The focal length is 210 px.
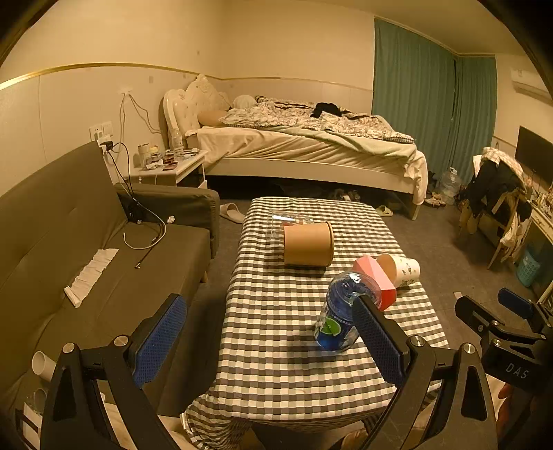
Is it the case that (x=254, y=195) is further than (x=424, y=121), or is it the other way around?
(x=424, y=121)

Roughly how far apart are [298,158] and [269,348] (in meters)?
1.384

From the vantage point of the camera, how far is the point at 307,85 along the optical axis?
7.384ft

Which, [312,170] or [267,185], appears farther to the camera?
[267,185]

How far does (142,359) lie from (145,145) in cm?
133.1

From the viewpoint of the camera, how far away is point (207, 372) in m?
0.652

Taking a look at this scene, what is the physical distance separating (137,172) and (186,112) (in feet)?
2.376

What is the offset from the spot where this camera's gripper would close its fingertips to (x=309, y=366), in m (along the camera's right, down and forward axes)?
(0.057, 0.143, 0.121)

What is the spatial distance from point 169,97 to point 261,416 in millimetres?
1741

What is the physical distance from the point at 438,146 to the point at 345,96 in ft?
5.833

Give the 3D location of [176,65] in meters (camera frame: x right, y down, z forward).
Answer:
(-0.781, -1.443, 1.226)

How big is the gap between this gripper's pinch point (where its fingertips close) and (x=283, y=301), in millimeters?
228

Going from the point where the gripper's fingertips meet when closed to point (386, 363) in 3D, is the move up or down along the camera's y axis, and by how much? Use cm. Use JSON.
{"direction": "down", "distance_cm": 1.9}

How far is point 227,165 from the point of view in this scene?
4.900 ft

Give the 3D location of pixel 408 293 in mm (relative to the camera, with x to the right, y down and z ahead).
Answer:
(279, 112, 350)

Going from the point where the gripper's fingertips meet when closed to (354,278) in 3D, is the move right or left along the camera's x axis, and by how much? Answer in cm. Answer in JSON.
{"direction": "right", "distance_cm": 11.0}

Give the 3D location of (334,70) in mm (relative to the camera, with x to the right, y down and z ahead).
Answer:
(863, -2207, 2074)

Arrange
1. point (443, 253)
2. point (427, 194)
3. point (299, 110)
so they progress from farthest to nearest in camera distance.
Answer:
point (427, 194)
point (299, 110)
point (443, 253)

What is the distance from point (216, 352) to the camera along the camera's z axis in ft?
2.380

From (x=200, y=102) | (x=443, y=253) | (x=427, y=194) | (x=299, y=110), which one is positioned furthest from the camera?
(x=427, y=194)

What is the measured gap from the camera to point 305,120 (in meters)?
1.457

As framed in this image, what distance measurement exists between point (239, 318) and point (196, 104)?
1908 millimetres

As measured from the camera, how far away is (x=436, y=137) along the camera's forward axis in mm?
2337

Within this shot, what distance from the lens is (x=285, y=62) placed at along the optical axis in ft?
6.831

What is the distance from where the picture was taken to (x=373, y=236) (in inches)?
19.78

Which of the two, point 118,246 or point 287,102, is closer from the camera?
point 118,246

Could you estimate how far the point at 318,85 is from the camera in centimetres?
223.8
